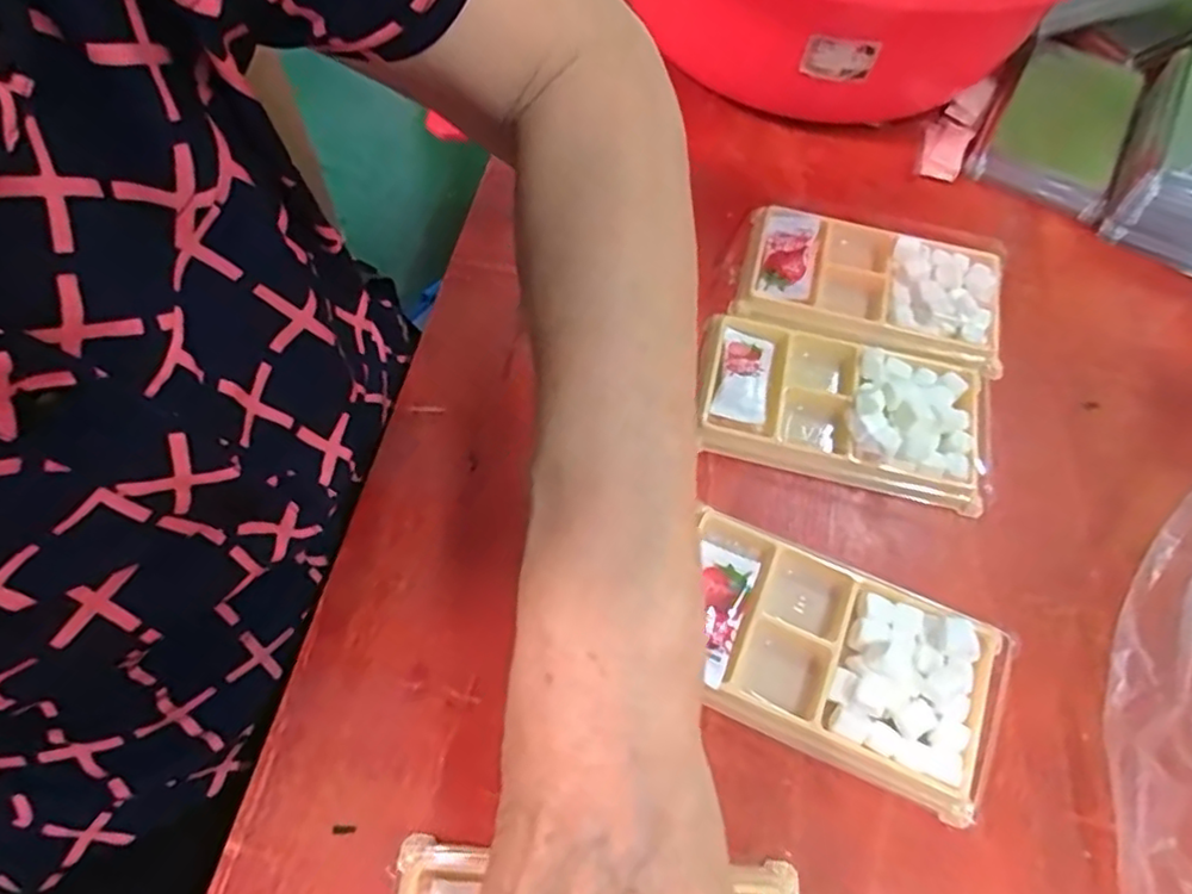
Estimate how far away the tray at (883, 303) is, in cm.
38.4
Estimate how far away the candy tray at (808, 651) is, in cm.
29.1
